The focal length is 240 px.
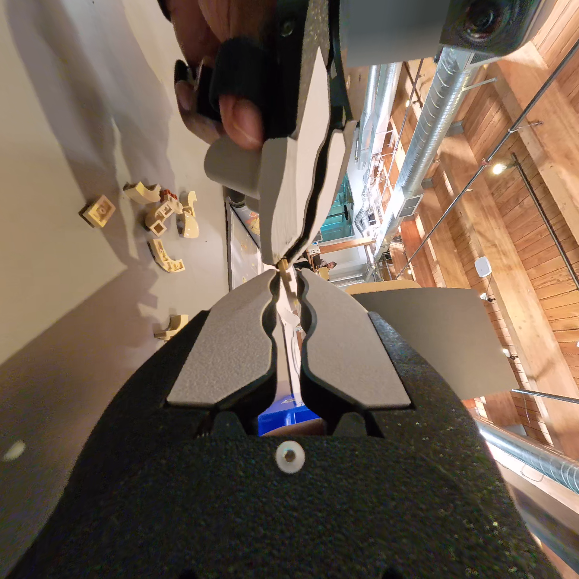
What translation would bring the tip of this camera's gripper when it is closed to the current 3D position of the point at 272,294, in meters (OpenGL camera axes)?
(-0.007, -0.012, 0.039)

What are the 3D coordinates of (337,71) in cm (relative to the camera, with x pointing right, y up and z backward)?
(2.4, 10.9, -12.2)

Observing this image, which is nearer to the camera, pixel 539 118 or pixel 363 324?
pixel 363 324

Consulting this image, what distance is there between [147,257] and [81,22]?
13.0 centimetres

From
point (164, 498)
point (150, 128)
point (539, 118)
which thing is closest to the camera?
point (164, 498)

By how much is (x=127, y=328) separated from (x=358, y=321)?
114mm

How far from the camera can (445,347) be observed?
61.8cm

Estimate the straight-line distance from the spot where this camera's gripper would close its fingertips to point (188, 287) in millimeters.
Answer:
89

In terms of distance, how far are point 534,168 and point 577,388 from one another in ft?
8.042

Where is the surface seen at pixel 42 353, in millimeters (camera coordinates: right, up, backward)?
(-88, -23, -86)

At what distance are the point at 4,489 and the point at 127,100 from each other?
20.2cm

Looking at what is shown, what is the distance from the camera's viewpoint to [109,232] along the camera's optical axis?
0.410 feet

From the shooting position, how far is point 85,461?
52 mm

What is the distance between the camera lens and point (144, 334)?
0.442 feet

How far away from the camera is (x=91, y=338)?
0.344 ft

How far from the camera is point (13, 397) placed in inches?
3.02

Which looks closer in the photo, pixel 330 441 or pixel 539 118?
pixel 330 441

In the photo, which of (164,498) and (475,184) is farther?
(475,184)

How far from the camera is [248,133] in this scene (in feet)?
0.348

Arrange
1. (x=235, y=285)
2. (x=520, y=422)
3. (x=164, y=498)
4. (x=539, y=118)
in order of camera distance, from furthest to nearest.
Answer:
1. (x=520, y=422)
2. (x=539, y=118)
3. (x=235, y=285)
4. (x=164, y=498)

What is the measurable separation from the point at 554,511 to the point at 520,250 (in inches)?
110.33

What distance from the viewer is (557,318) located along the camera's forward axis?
8.989 feet

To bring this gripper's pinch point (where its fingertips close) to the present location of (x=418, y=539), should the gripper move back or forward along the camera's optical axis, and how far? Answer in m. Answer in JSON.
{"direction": "back", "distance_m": 0.104}

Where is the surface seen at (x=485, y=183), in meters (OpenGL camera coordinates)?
(2.749, 1.486, -3.405)

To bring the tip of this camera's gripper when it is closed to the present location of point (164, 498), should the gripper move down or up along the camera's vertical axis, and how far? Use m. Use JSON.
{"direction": "down", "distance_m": 0.047}

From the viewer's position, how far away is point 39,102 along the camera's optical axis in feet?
0.336
